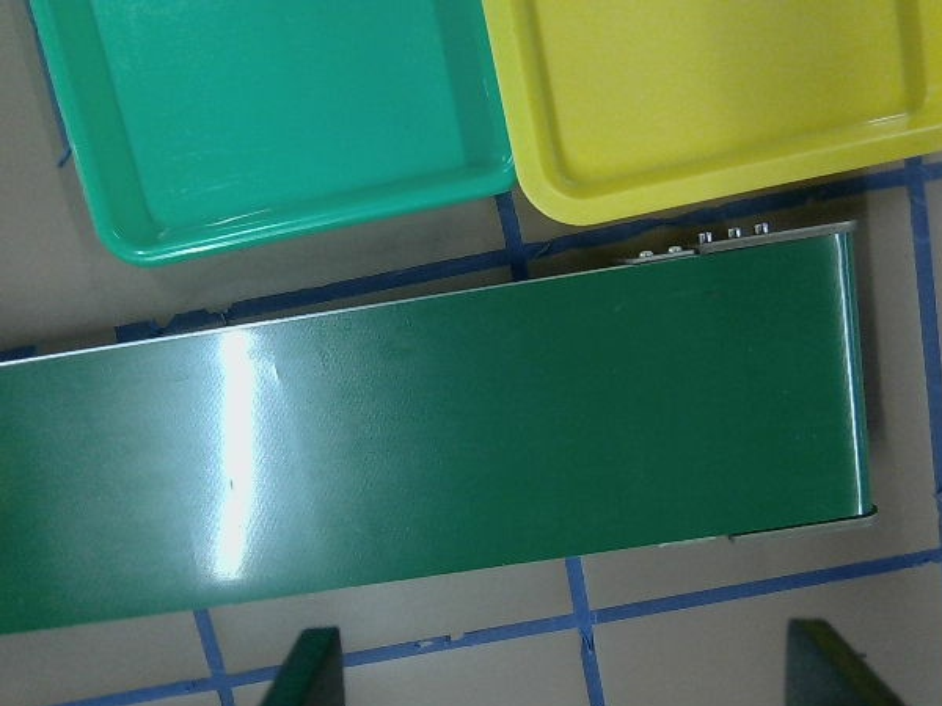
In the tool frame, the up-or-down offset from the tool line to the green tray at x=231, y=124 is 174 mm up.
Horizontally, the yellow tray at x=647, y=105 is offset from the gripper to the right.
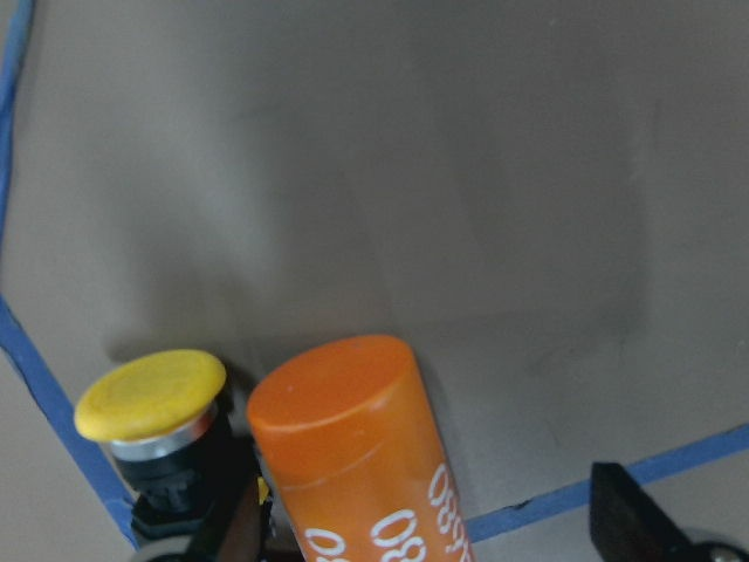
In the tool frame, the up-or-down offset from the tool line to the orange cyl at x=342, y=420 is 29 mm up.
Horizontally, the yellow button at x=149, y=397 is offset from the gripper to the left.
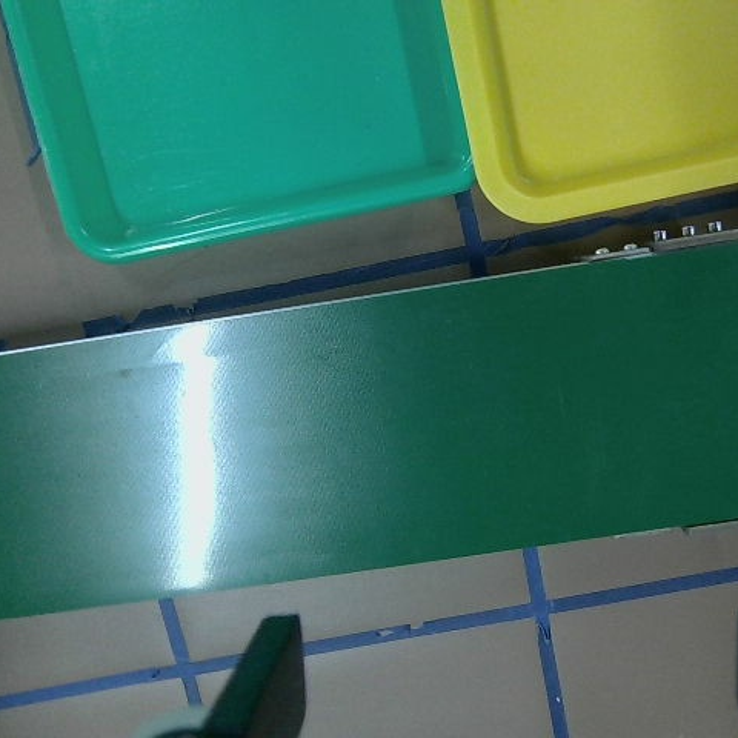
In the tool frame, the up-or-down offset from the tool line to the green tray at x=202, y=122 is 174 mm up.
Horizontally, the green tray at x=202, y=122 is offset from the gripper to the left.
